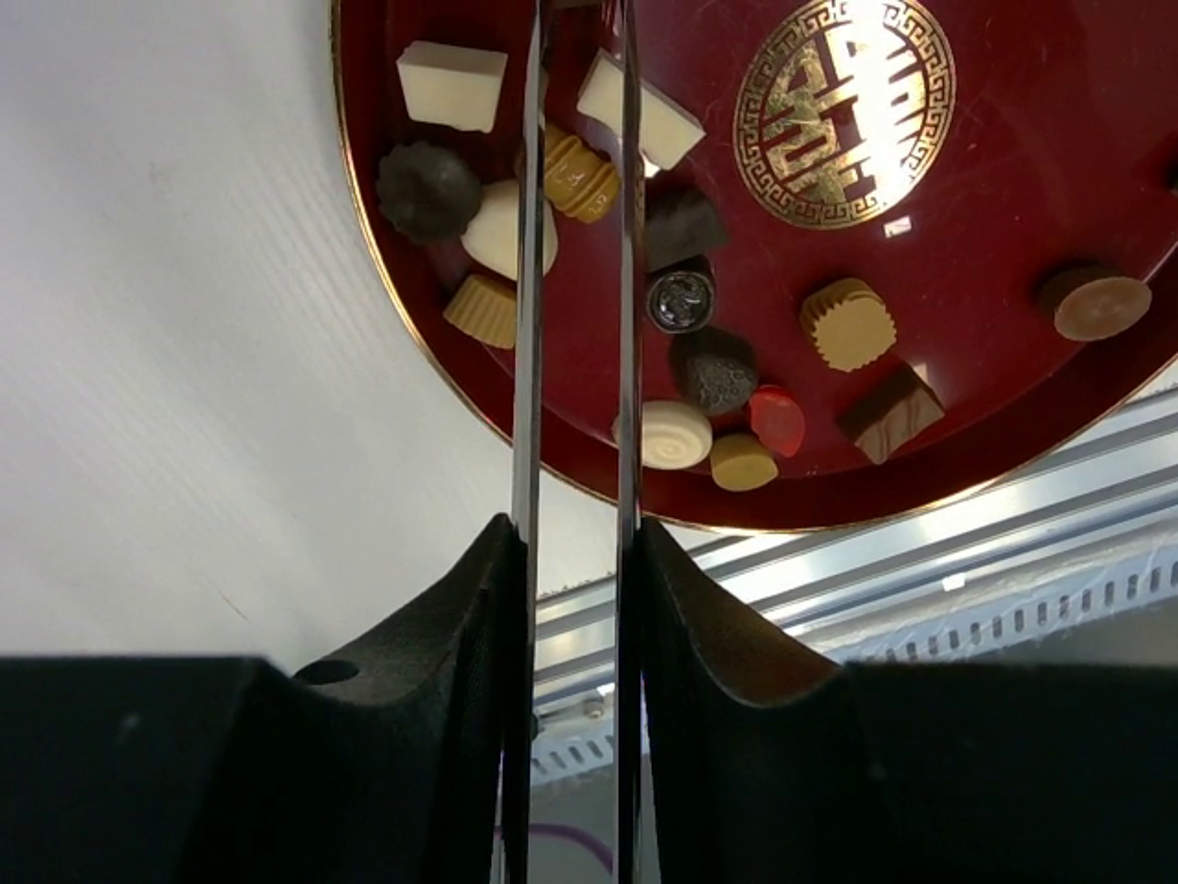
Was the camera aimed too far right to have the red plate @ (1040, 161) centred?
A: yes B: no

B

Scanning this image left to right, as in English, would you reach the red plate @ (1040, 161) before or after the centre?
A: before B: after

B

